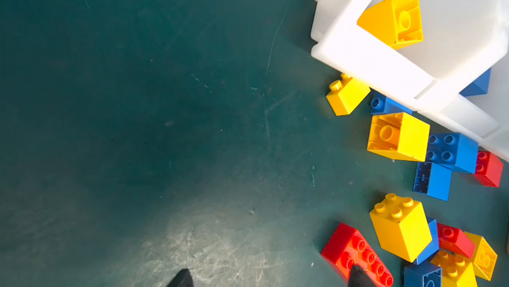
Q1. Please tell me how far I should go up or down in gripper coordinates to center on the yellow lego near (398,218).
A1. Down by 6.6 cm

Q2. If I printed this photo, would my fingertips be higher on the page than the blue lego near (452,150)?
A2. Nope

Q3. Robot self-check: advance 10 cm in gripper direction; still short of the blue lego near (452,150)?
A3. Yep

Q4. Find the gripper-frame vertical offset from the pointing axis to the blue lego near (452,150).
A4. Down by 3.7 cm

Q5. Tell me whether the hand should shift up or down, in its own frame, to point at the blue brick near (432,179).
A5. Down

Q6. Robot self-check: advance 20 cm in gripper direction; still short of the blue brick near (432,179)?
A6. Nope

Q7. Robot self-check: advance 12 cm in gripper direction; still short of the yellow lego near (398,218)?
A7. Nope

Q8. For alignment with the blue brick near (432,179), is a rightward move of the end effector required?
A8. Yep

